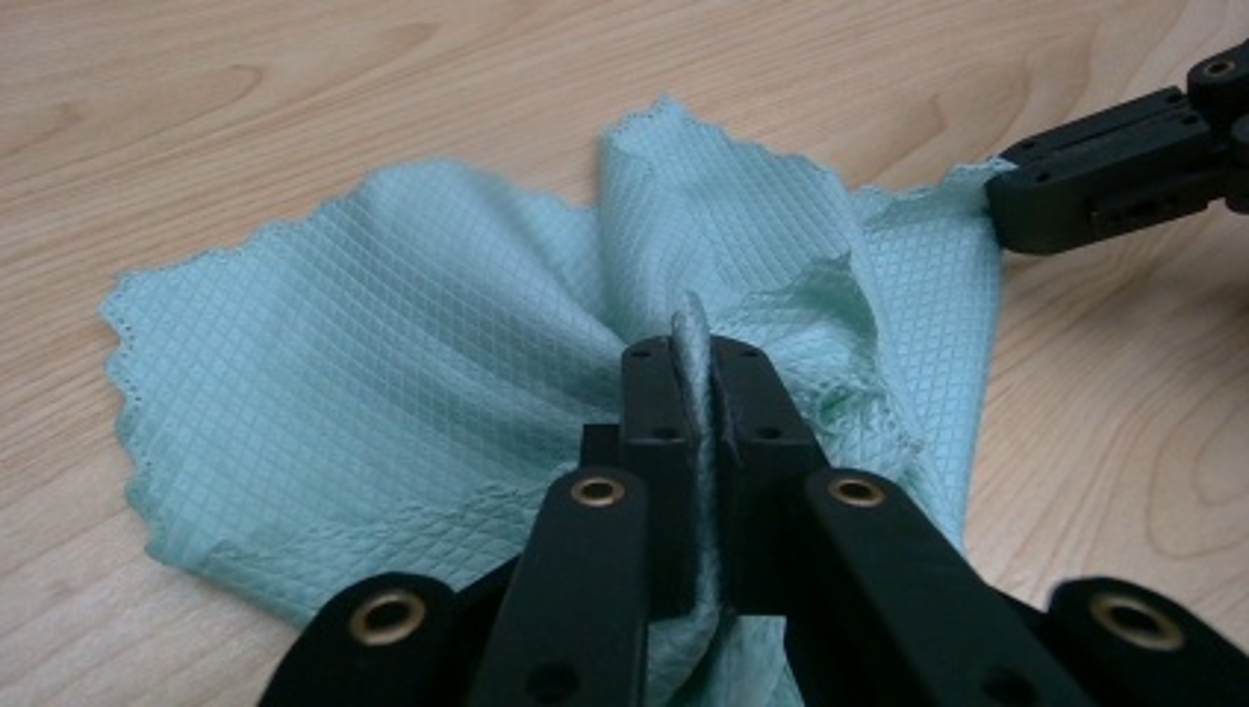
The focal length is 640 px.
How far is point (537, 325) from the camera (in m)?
0.114
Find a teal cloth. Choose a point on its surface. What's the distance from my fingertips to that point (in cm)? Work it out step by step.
Where the fingertips would meet: pixel (679, 396), depth: about 11.4 cm
Teal cloth: pixel (366, 360), depth: about 11.6 cm
Forward = object depth - fingertip depth = 11.6 - 11.4 = 0.2 cm
Right of the fingertips: about -5.6 cm
Down from the fingertips: about -0.6 cm
Total distance = sqrt(forward^2 + right^2 + down^2) = sqrt(0.2^2 + (-5.6)^2 + (-0.6)^2) = 5.6 cm
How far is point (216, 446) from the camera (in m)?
0.100
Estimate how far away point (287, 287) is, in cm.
12.4
